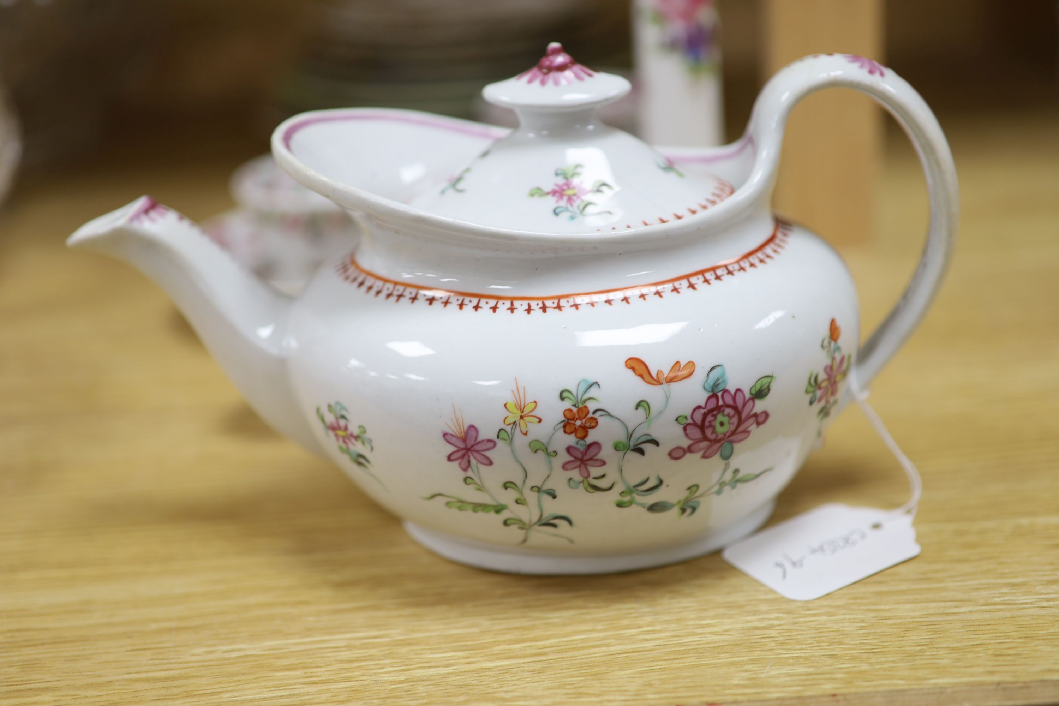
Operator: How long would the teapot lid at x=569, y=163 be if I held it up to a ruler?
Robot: 8.5 centimetres, roughly.
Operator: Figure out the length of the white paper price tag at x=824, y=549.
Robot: 5.4 centimetres end to end.
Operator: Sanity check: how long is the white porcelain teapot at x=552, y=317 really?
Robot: I'd say 22.5 centimetres.
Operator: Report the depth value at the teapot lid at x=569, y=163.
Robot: Maybe 42.3 centimetres.
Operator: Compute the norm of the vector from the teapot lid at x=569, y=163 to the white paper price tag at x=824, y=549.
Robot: ~13.1 centimetres
